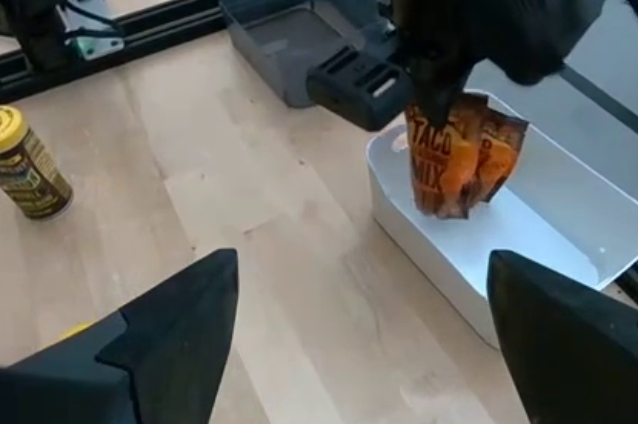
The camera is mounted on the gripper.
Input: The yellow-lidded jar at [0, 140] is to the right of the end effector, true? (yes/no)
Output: No
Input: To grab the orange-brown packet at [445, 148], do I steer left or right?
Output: right
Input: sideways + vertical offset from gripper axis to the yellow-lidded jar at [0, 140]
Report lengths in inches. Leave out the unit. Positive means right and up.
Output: -10.6, -2.1
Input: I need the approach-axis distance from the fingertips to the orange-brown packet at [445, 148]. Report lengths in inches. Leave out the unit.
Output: 10.3
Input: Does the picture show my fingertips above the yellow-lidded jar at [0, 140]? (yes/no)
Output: No
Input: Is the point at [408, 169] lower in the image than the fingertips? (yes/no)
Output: No
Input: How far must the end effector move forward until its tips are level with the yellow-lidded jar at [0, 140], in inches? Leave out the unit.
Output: 11.5
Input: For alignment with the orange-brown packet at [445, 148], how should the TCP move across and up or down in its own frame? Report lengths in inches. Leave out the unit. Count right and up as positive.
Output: 3.4, -2.0
